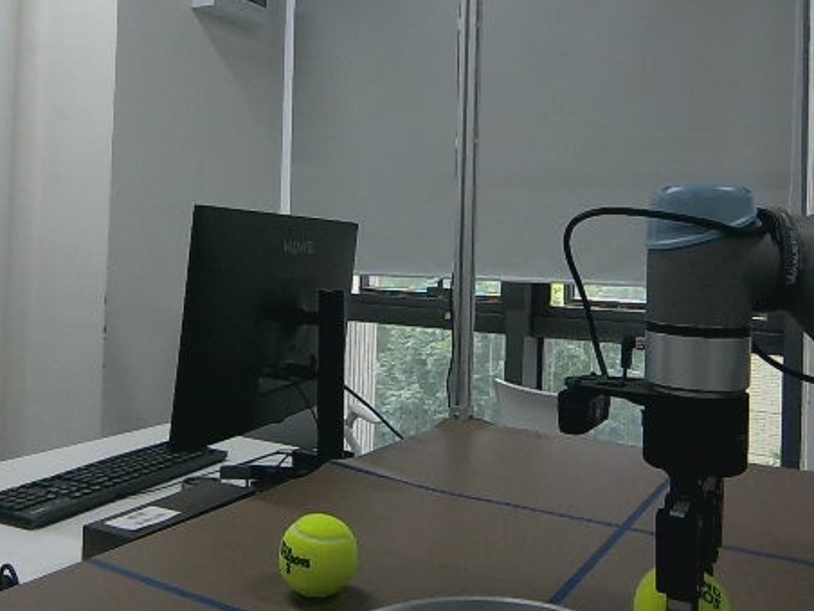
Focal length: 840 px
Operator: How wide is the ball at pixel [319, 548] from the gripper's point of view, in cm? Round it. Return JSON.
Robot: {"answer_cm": 7}
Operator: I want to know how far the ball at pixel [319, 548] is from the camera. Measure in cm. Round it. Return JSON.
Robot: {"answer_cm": 71}
